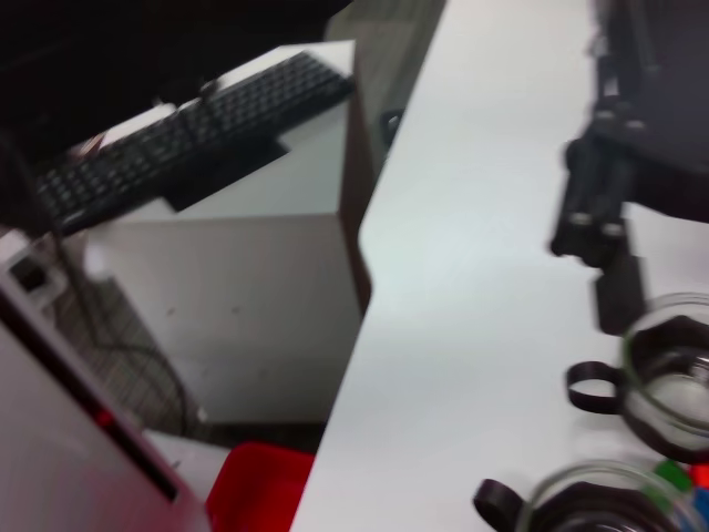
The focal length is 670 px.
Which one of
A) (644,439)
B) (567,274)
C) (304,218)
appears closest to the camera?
(644,439)

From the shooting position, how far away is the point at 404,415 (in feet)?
1.183

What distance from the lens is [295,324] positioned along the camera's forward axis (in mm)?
930

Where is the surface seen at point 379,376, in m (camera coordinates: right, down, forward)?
(0.010, 0.060, 0.379)

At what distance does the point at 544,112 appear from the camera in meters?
0.510

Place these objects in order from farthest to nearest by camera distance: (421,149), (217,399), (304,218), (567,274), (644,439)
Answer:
(217,399)
(304,218)
(421,149)
(567,274)
(644,439)

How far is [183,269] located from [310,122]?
0.255 m

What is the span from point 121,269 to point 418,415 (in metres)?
0.626

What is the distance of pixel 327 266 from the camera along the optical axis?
829 millimetres

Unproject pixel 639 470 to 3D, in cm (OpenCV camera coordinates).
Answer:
(12.4, 9.0, 30.2)

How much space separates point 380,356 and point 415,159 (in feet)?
0.573

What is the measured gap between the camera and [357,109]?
0.960m

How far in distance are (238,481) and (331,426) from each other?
518mm

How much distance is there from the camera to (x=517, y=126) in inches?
19.84

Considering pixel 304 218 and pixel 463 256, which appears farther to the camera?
pixel 304 218

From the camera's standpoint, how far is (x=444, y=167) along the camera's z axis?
1.596 ft

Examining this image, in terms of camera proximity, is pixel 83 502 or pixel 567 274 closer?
pixel 567 274

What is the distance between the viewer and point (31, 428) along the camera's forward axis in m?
0.494

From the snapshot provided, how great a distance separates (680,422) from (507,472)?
83mm

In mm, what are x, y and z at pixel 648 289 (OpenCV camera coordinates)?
(165, 12, 389)

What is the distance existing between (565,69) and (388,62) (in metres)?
1.421

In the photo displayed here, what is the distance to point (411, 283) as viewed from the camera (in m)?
0.421

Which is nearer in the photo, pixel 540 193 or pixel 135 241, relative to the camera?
pixel 540 193
